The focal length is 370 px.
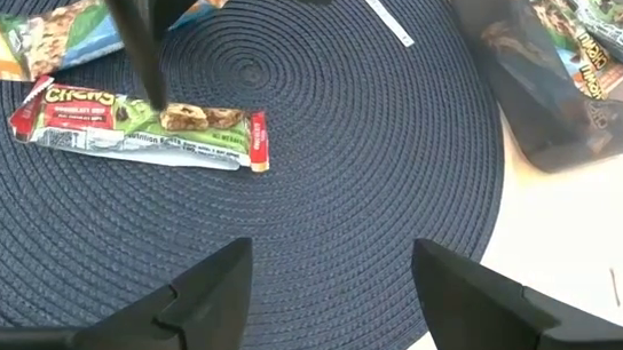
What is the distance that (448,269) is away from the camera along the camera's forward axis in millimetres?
85

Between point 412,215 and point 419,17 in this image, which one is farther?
point 419,17

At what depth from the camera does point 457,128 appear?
0.272m

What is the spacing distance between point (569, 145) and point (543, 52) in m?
0.061

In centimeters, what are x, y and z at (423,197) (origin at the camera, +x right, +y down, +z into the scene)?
(7.2, 1.5, 24.4)

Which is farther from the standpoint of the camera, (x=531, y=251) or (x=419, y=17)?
(x=419, y=17)

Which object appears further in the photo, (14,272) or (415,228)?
(415,228)

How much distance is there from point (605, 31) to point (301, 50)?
232 millimetres

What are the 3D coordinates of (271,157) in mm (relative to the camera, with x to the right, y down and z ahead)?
(-24, -10, 224)

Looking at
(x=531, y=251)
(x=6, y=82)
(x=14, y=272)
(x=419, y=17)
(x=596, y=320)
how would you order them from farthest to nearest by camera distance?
(x=419, y=17)
(x=531, y=251)
(x=6, y=82)
(x=14, y=272)
(x=596, y=320)

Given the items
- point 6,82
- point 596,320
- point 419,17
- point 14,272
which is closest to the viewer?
point 596,320

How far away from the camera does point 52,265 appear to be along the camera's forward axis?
17.2 centimetres

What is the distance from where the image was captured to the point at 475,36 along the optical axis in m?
0.282

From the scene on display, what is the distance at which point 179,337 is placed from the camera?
0.182ft

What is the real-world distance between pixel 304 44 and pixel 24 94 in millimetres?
170

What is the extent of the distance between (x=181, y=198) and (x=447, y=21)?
25.0 centimetres

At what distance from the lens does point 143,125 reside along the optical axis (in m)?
0.189

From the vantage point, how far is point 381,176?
9.47 inches

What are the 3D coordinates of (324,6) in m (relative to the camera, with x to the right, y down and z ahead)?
(0.009, -0.123, 0.278)

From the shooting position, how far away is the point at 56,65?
0.631 ft

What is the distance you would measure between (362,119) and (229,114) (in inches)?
3.55

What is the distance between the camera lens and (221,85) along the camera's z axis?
232 mm

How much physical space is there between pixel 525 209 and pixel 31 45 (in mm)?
320
